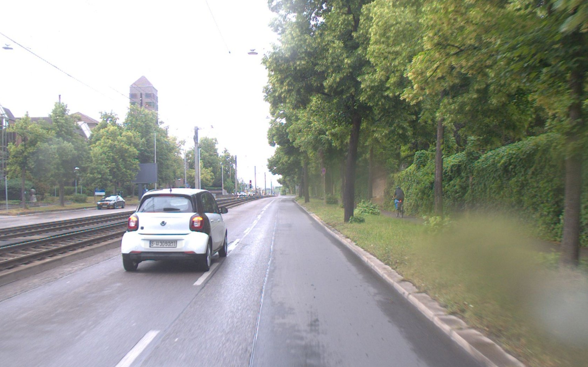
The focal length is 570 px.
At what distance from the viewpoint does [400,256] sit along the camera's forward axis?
36.8 feet

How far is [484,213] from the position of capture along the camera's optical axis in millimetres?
20901

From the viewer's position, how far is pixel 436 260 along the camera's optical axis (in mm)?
10246

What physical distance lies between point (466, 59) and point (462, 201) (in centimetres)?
1335

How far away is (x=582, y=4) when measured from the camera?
4.50m

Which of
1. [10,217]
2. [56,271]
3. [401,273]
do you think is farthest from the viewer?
[10,217]

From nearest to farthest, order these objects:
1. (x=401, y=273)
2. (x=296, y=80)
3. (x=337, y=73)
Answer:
(x=401, y=273)
(x=337, y=73)
(x=296, y=80)

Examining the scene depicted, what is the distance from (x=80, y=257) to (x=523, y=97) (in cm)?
1123

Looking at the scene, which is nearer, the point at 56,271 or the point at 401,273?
the point at 401,273

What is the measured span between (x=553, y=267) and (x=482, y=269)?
3.44 feet

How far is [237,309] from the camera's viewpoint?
7.31 meters

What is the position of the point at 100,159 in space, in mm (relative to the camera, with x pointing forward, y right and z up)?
(68351, -23221, 2739)

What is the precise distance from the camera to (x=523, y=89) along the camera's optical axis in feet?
47.4

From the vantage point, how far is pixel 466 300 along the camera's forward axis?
690 centimetres

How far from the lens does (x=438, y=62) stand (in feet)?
38.1

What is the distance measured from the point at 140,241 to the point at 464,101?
9301 millimetres

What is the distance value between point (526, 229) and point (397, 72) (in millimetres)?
5766

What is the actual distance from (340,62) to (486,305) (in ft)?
46.6

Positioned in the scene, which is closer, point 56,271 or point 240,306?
point 240,306

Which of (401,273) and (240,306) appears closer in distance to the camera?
(240,306)

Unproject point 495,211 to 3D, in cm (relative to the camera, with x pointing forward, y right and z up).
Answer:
(2004, 712, -93)

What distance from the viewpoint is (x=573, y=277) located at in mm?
7992

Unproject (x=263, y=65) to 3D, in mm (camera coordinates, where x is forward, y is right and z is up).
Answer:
(21942, -1173, 4341)
